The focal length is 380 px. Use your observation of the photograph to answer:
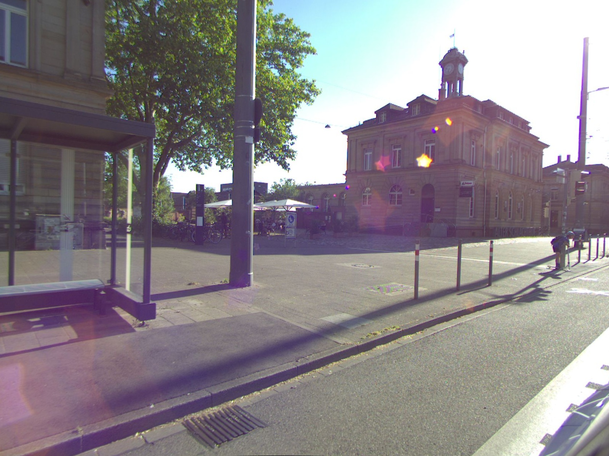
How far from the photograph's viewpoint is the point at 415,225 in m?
32.6

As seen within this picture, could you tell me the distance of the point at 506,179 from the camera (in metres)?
36.6

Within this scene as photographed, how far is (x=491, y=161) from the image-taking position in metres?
34.9

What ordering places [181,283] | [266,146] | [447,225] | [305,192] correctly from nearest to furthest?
[181,283] → [266,146] → [447,225] → [305,192]

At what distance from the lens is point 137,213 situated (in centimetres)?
2559

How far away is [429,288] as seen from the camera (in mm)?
8203

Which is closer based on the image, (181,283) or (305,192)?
(181,283)

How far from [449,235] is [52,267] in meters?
28.0

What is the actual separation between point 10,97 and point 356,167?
37.2m

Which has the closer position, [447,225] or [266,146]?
[266,146]

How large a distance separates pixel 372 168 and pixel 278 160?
18.7 metres

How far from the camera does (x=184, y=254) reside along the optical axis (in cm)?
1202

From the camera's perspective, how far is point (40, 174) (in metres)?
11.5

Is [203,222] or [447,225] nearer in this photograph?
[203,222]

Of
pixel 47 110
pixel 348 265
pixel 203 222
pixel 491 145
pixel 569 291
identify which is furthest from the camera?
pixel 491 145

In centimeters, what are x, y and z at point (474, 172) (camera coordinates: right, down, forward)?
(1445, -455, 3321)

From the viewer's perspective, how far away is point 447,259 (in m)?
15.0

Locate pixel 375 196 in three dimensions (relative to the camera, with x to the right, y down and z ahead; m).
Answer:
(6.89, -3.00, 37.64)

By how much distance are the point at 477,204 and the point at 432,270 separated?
25606 mm

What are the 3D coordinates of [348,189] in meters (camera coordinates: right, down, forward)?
(4.60, -3.92, 40.14)

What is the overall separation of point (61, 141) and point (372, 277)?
23.1 ft

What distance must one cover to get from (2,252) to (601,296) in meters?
14.9

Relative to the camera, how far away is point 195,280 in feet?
24.7
